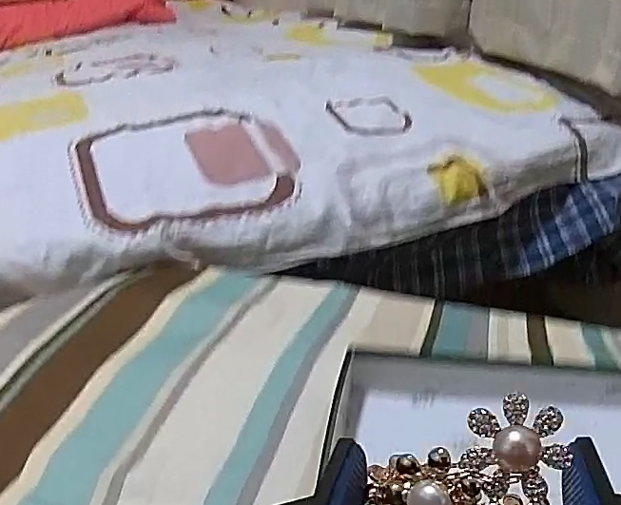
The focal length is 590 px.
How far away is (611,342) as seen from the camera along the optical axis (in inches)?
17.38

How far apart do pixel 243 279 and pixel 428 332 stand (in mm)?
181

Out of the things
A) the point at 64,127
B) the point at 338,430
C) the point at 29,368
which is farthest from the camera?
the point at 64,127

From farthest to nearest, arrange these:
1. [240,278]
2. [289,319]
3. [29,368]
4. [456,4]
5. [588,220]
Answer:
[456,4] → [588,220] → [240,278] → [289,319] → [29,368]

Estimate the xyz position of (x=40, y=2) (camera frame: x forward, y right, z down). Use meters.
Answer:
(1.816, -1.020, -0.889)

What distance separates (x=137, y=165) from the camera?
0.648 m

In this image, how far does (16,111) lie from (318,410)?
73.6 cm

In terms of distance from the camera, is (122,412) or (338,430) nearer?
(338,430)

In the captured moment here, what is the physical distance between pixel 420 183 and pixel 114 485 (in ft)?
1.753

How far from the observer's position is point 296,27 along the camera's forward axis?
1.555m

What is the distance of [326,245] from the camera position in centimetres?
65.4

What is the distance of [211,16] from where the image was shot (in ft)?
6.449

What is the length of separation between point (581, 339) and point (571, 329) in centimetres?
1.8

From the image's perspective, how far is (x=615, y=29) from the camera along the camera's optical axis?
2.697ft

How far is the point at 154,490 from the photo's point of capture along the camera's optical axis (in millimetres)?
299

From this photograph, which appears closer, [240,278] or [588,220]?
[240,278]

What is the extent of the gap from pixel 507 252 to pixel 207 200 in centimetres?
44.8

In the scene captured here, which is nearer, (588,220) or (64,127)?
(64,127)

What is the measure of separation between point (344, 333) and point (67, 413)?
216 millimetres

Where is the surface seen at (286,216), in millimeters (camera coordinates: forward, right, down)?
(642, -27, -39)

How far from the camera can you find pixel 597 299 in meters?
1.120

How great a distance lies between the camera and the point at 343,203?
675 millimetres

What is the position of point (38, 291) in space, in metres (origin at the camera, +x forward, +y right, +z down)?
(0.501, -0.255, 0.029)
